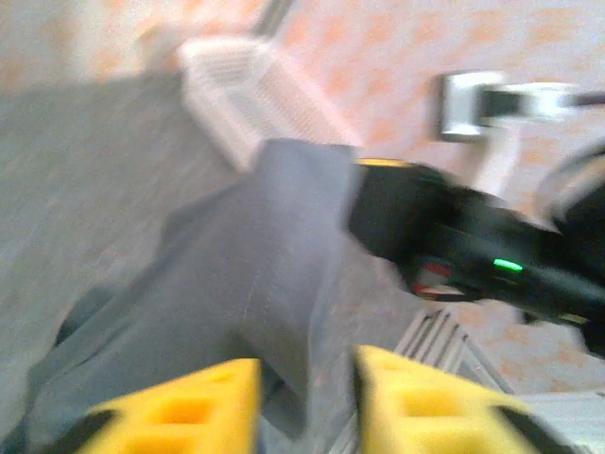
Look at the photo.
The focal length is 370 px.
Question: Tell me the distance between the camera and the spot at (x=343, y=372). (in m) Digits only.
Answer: 0.604

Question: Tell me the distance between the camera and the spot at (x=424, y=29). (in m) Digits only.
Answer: 0.641

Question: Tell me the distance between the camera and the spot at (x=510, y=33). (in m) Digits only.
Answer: 0.572

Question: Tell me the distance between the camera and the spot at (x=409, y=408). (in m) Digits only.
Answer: 0.072

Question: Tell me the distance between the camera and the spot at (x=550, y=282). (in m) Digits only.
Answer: 0.223

